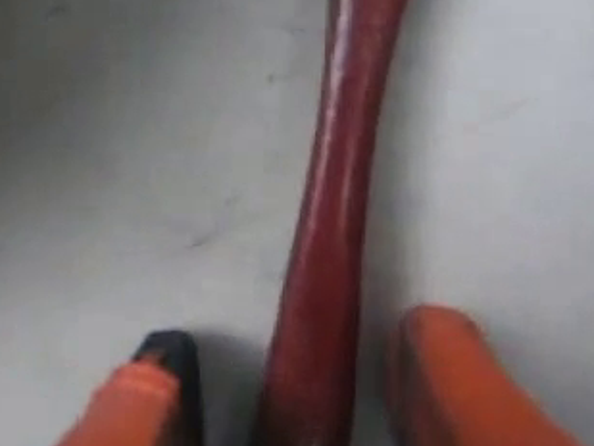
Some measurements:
the spot at x=302, y=356 camera depth (centimeters): 11.9
nearer to lens (the spot at x=197, y=398 / the spot at x=506, y=291): spot at x=197, y=398
range to the spot at x=410, y=68 (centimeters): 12.6
the spot at x=266, y=348 depth value (centimeters): 13.3
the spot at x=189, y=416 range from camera (centimeters): 10.6
depth to the spot at x=197, y=45 (centimeters): 12.3
distance the spot at x=189, y=416 to the spot at x=302, y=356 (centimeters): 1.9
distance from the spot at x=197, y=45 to the spot at x=266, y=348 (centimeters): 4.3
